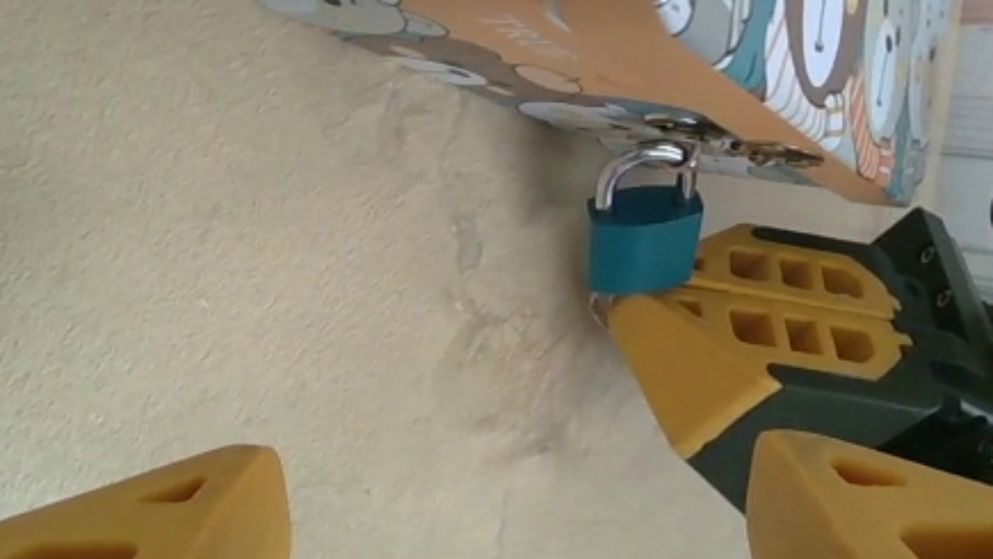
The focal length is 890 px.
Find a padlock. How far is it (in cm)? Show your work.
Position in the image: (644, 227)
Edges: (592, 219), (701, 219)
Size in the image = 701 − 592 = 109 px
True size ≈ 2.4 cm
Distance from the camera = focal length × true size / size in the image = 890 × 2.4 / 109 = 19.6 cm
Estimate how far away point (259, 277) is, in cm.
14.9
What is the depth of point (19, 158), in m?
0.12
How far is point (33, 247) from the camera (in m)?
0.12
